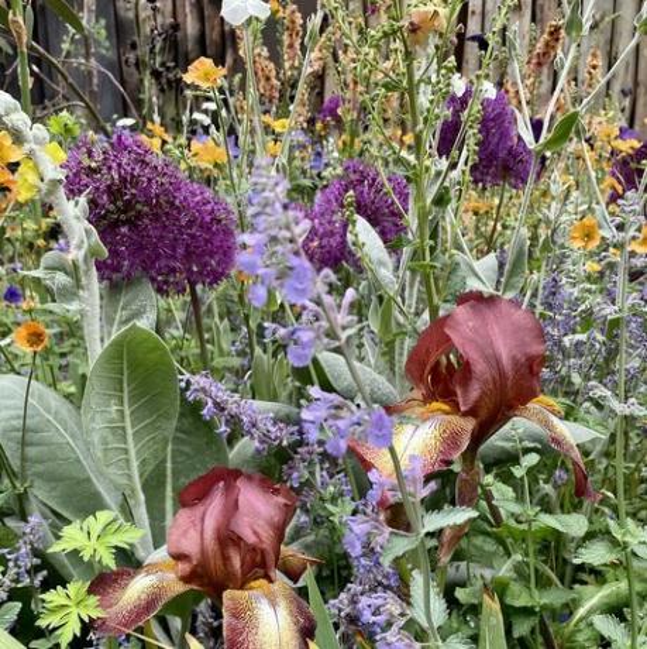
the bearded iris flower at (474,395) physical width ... 12.7 centimetres
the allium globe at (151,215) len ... 14.0 centimetres
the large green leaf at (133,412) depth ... 96.1 centimetres
